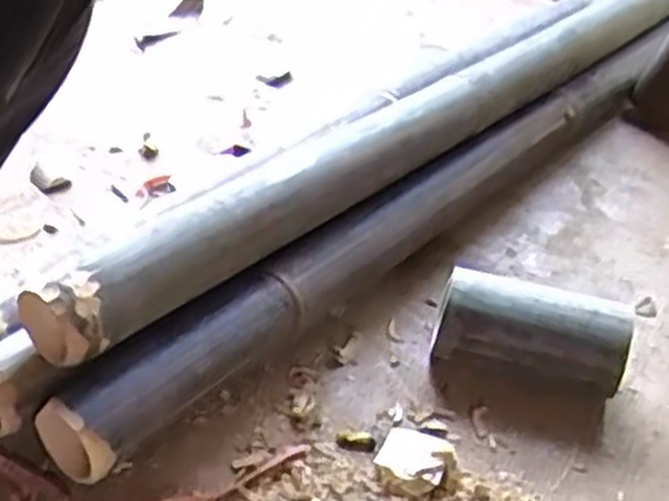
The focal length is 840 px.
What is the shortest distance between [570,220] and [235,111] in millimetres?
389

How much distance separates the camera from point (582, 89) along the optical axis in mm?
992

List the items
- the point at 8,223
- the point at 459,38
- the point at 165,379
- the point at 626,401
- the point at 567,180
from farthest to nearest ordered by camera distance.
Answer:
the point at 459,38 → the point at 567,180 → the point at 8,223 → the point at 626,401 → the point at 165,379

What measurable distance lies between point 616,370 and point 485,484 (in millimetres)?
134

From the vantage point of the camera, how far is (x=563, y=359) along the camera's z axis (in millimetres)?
660

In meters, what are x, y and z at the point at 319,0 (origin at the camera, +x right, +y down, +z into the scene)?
(-0.023, -0.366, 1.246)

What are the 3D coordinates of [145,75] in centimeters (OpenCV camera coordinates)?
(-24.1, -22.3, 105.9)

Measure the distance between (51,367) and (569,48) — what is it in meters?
0.695

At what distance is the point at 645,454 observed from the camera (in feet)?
2.168

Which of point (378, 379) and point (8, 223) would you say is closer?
point (378, 379)

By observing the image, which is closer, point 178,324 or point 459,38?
point 178,324

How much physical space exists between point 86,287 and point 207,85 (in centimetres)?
54.8

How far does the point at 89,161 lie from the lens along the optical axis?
87.6 cm

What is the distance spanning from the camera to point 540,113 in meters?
0.941

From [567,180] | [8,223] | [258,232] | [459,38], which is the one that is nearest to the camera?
[258,232]

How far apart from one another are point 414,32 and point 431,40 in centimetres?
2.5

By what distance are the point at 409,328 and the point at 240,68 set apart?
49.0cm

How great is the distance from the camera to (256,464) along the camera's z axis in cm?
60.0

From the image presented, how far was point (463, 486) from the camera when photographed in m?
0.610

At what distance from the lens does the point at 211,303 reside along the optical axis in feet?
1.990

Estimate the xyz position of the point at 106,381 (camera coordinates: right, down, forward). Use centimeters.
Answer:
(-15.1, 8.7, 54.4)

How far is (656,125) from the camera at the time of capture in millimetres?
1100

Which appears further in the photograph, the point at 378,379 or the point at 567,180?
the point at 567,180
